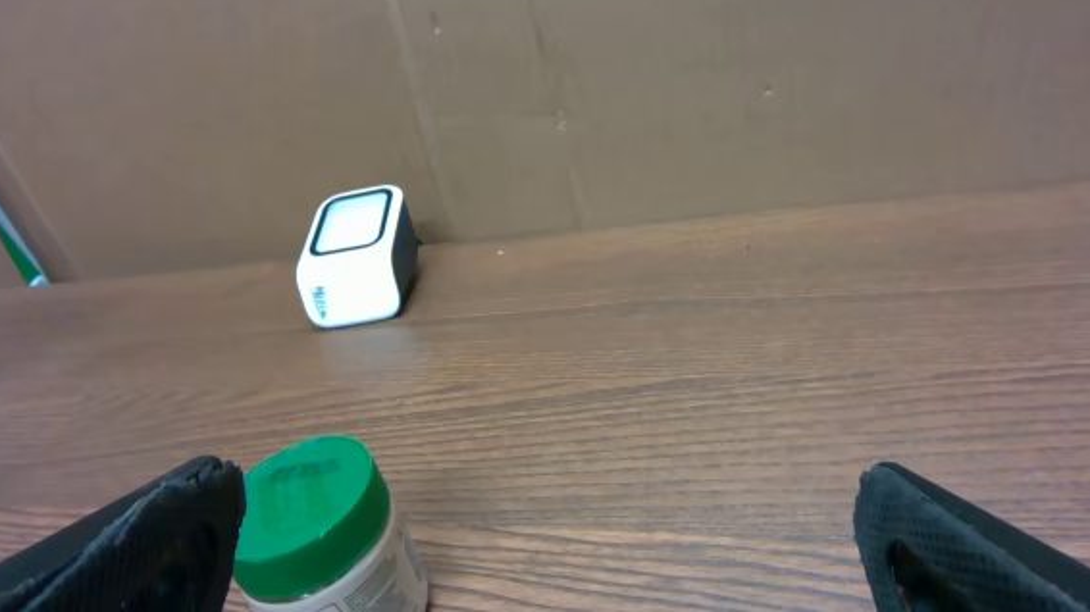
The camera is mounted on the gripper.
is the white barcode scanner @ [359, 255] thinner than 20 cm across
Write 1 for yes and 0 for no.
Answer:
1
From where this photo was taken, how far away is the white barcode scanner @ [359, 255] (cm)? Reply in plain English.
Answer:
Looks like 55.2 cm.
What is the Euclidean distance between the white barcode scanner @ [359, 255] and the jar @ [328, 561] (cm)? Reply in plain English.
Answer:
About 35.1 cm.
